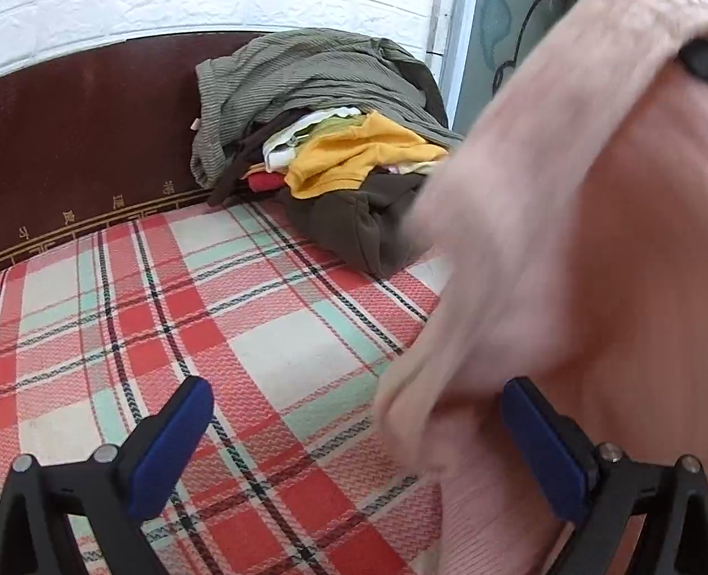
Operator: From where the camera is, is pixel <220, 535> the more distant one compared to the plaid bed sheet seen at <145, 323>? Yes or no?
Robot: no
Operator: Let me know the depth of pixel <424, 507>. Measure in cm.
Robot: Around 17.2 cm.
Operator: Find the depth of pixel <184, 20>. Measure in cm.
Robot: Roughly 30.9 cm from the viewpoint.
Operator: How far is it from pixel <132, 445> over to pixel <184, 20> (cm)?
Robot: Around 48.6 cm.
